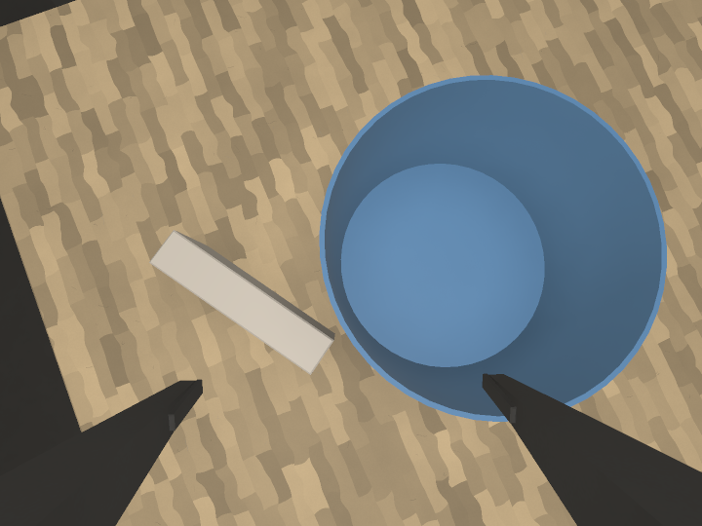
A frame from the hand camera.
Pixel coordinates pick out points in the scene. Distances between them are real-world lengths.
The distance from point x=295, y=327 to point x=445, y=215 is 4.9 inches.
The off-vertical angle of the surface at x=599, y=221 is 4°.
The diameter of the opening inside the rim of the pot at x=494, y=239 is 5.8 inches.
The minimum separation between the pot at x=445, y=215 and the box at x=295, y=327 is 0.3 inches.
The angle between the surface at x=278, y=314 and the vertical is 90°.
